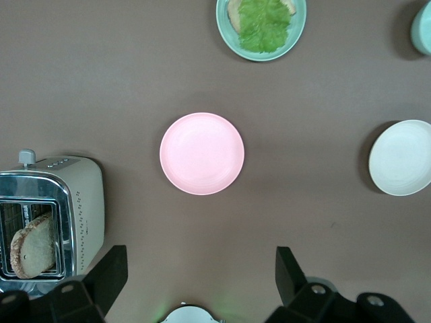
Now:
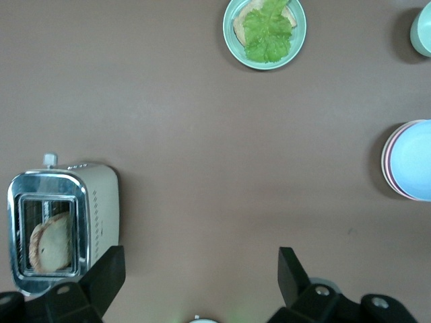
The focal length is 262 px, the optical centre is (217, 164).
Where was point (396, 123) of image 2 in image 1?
[388, 121]
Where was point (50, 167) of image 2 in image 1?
[28, 166]
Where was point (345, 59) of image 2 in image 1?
[343, 52]
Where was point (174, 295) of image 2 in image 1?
[161, 283]
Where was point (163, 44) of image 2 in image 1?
[150, 27]
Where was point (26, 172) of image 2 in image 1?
[1, 173]
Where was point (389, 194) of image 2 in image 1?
[374, 189]
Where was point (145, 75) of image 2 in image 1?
[129, 60]
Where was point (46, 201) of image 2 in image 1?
[25, 205]
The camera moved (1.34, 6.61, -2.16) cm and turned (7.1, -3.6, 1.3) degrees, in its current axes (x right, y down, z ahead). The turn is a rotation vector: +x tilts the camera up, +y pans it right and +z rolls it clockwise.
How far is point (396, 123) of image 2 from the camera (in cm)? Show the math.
Same point in image 1: (388, 121)
Lens distortion: small
Without the rotation = (388, 121) rotated by (-7.1, 3.6, -1.3) degrees = (409, 149)
Shift in y = 149 − 123 = 26 px
Pixels from centre = 149 − 164 = -15 px
Depth = (focal length × move down − pixels from centre × move ahead) / shift = (262 × 6.61 − (-15) × (-2.16)) / 26 = (1731.82 − 32.4) / 26 = 1699.42 / 26 = 65.4 cm
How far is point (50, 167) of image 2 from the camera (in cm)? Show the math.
Same point in image 1: (28, 166)
Lens distortion: small
Without the rotation = (28, 166) rotated by (-7.1, 3.6, -1.3) degrees = (51, 202)
Shift in y = 202 − 167 = 35 px
Pixels from centre = 202 − 164 = 38 px
Depth = (focal length × move down − pixels from centre × move ahead) / shift = (262 × 6.61 − 38 × (-2.16)) / 35 = (1731.82 − (-82.08)) / 35 = 1813.9 / 35 = 51.8 cm
